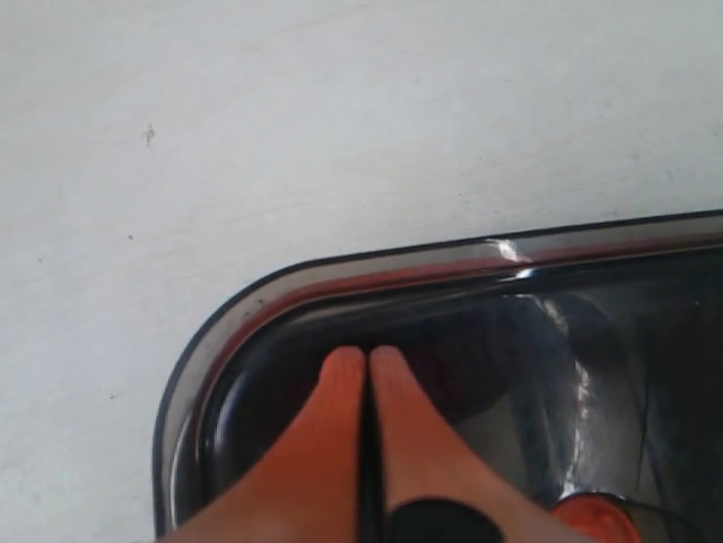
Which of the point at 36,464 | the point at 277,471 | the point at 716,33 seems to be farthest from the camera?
the point at 716,33

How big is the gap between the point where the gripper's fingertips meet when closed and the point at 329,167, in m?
0.091

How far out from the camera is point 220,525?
0.198ft

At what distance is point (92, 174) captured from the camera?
0.179 meters

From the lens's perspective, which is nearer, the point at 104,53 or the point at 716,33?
the point at 104,53

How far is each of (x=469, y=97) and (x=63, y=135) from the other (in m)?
0.136

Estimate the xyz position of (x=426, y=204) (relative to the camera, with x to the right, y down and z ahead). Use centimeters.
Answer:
(2.3, -1.4, 19.0)

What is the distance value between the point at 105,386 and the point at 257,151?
0.087 meters

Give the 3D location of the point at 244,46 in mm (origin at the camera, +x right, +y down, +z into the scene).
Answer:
(-39, -68, 192)

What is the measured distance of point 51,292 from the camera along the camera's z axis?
17.2 centimetres

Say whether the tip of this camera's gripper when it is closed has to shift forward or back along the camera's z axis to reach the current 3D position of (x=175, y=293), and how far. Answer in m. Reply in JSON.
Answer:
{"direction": "forward", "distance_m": 0.056}

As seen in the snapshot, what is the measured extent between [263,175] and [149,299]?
0.175 feet

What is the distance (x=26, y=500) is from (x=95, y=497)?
19 millimetres

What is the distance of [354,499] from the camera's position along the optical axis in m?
0.067

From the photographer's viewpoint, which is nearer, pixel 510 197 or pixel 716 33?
pixel 510 197

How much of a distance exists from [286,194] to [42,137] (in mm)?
79

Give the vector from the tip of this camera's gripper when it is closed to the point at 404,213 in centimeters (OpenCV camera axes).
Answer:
(1.4, -4.3, 6.9)

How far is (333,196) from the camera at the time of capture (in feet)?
0.613

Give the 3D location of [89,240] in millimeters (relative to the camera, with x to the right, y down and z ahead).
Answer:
(-85, -2, 176)

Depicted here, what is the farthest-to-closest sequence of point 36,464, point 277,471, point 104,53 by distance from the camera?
point 104,53 > point 36,464 > point 277,471

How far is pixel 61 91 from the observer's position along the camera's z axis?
0.182 m

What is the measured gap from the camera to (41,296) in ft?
0.564

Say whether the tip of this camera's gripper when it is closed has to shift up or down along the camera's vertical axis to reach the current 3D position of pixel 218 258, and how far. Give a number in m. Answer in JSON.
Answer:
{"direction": "up", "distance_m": 0.028}

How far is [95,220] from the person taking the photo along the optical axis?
0.177 metres

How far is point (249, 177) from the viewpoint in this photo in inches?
7.27

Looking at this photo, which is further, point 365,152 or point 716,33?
point 716,33
